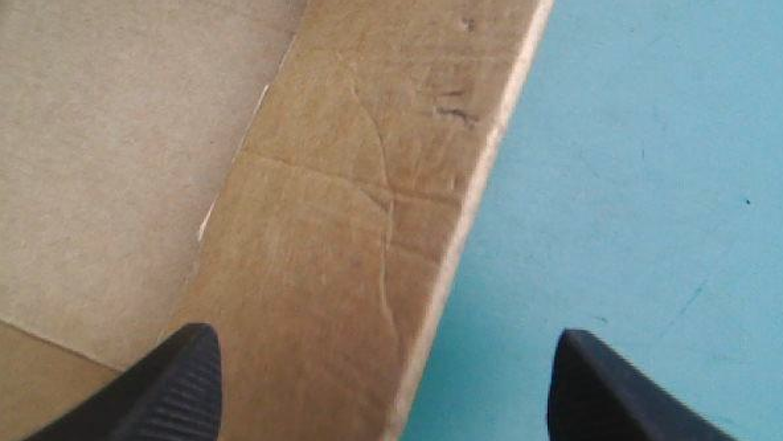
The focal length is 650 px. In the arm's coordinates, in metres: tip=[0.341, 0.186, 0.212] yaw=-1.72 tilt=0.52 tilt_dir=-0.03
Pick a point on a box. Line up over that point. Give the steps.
Box: at (189, 197)
Spot straight below the gripper: (402, 339)
Error right in the image ~ -0.081 m
Error up in the image ~ 0.050 m
Image right, in the arm's axes = (cos(yaw), sin(yaw)) = (cos(-1.72), sin(-1.72)) = (-0.149, -0.989)
Image up, in the arm's axes = (-sin(yaw), cos(yaw)) = (0.989, -0.149)
Move = error right * image right + error up * image up = -0.081 * (-0.149, -0.989) + 0.050 * (0.989, -0.149) = (0.062, 0.073) m
New position = tip + move = (0.341, 0.186) + (0.062, 0.073) = (0.403, 0.259) m
Distance to move = sqrt(0.062**2 + 0.073**2) = 0.096 m
Lined up before moving (within 0.02 m)? 0.096 >= 0.02, so no
